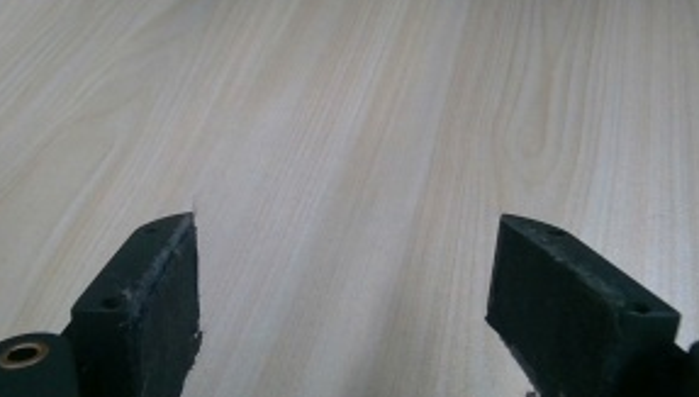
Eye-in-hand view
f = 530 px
1. Tell me the distance from the viewpoint to point (466, 193).
19.3 centimetres
2. camera to point (312, 40) distance pls
24.6 centimetres
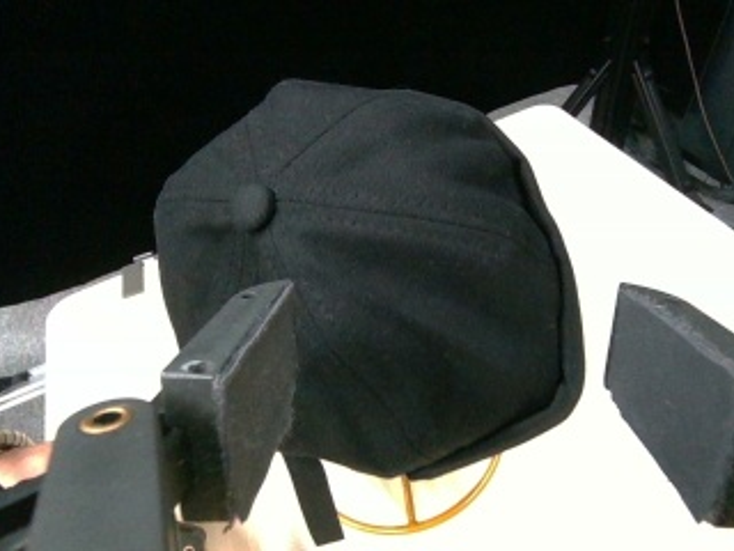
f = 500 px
3. Tell me the distance from the viewpoint to point (565, 480).
32.1 centimetres
4. camera to point (326, 343) distance pls
15.9 centimetres
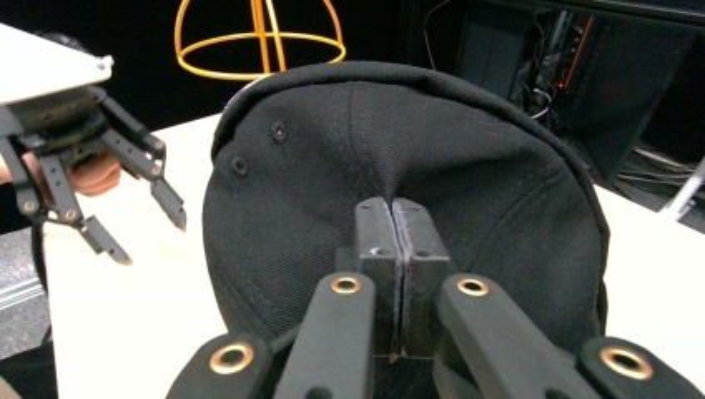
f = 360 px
5. Tell me the distance from the viewpoint to point (406, 62).
158.5 centimetres
6. camera to point (85, 245) distance pls
40.1 centimetres
